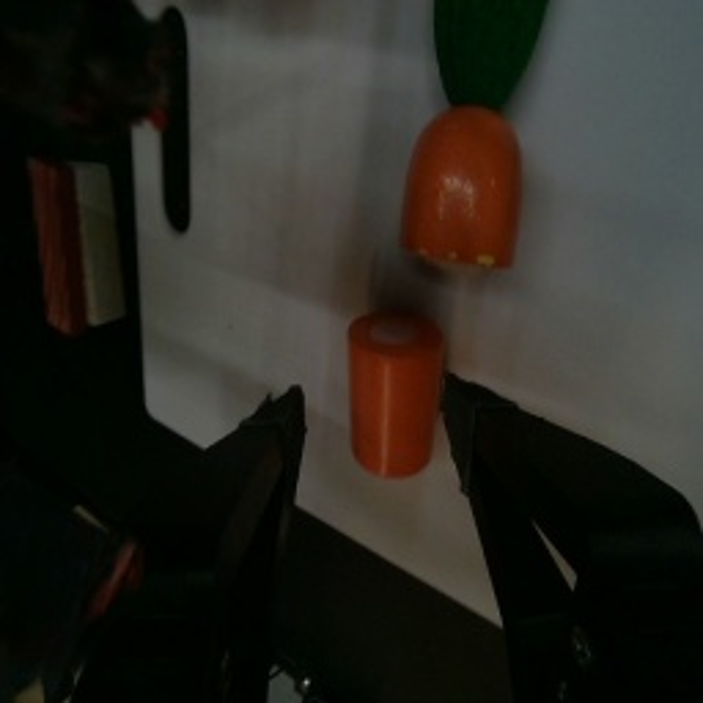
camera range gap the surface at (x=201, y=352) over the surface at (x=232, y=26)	6cm.
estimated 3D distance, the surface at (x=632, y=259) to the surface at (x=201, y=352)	22cm.
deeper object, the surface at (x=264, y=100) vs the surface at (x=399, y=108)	The surface at (x=264, y=100).
